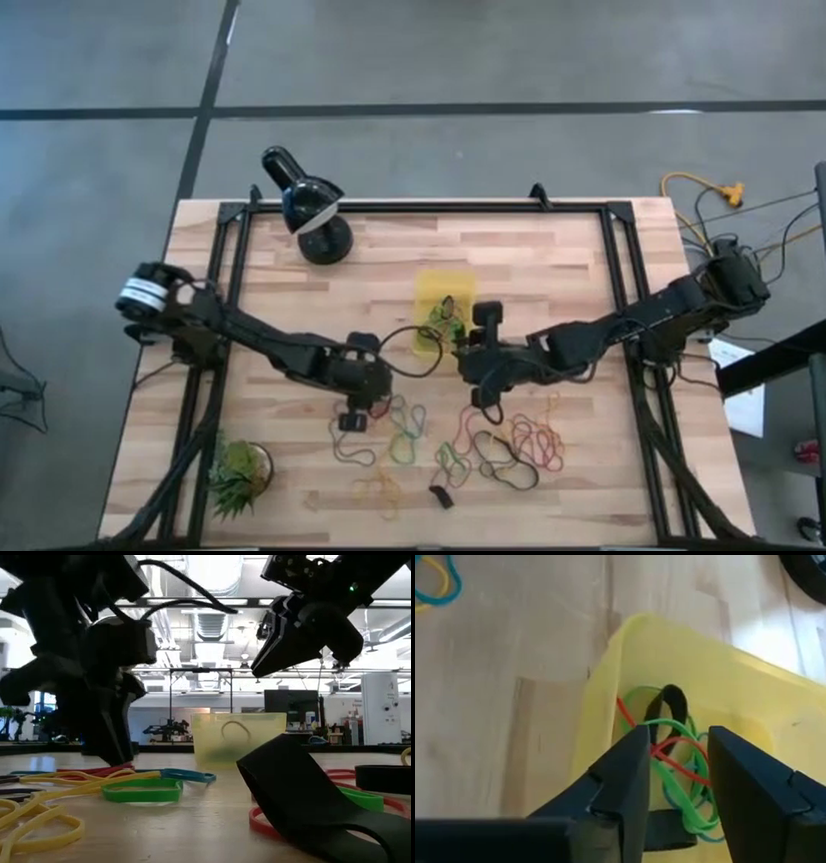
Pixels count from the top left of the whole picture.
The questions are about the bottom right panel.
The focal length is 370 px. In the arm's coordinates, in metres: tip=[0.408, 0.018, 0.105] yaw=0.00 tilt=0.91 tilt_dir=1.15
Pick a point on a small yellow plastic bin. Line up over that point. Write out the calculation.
Small yellow plastic bin: at (788, 725)
Going straight down, the gripper lands at: (573, 797)
Offset right in the picture ≈ 0.166 m
Offset up in the picture ≈ 0.065 m
Picture right, in the arm's axes = (cos(yaw), sin(yaw)) = (cos(0.00), sin(0.00)) = (1.000, 0.000)
Picture up, in the arm's axes = (-sin(yaw), cos(yaw)) = (0.000, 1.000)
Move = offset right · picture right + offset up · picture up = 0.166 · (1.000, 0.000) + 0.065 · (0.000, 1.000) = (0.166, 0.065) m
Target = tip + move = (0.408, 0.018) + (0.166, 0.065) = (0.574, 0.083) m
Length of the move = √(0.166² + 0.065²) = 0.178 m
Lined up to begin with (within 0.02 m)? 0.178 ≥ 0.02, so no
